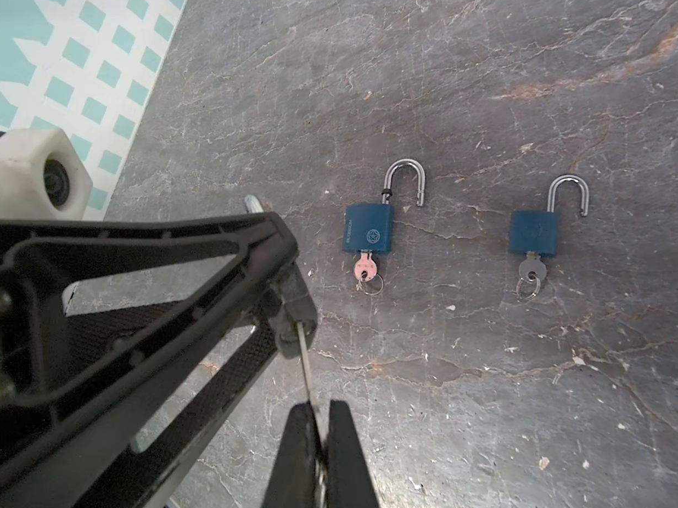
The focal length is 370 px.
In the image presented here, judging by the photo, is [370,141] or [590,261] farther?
[370,141]

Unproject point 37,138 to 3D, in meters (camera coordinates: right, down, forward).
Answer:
(-0.115, -0.041, 0.131)

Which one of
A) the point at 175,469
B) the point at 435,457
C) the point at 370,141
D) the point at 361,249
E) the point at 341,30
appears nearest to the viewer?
the point at 175,469

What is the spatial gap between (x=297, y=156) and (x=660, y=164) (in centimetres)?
26.5

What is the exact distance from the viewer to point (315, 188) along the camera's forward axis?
333 millimetres

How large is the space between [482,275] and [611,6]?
18.9cm

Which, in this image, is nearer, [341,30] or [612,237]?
[612,237]

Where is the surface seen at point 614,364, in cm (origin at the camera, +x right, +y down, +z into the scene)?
(14.5, 5.4, 20.7)

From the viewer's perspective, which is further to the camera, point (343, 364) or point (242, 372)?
point (343, 364)

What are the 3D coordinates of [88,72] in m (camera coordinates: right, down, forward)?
(-0.387, -0.263, 0.529)

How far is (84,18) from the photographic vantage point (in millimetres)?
508

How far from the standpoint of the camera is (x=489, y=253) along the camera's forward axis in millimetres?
249

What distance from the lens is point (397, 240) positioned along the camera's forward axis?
0.927 feet

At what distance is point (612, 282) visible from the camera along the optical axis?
0.702 feet

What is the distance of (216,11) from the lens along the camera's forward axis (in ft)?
1.621

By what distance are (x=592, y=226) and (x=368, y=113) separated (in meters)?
0.187

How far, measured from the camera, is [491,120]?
0.870 ft

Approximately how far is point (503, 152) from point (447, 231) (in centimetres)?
6.4

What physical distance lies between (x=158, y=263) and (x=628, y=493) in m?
0.237

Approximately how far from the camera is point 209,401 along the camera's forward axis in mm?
112

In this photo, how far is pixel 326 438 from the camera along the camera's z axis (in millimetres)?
83

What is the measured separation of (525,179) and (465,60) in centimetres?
10.7

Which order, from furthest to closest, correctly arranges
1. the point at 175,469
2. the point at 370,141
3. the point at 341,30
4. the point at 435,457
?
1. the point at 341,30
2. the point at 370,141
3. the point at 435,457
4. the point at 175,469
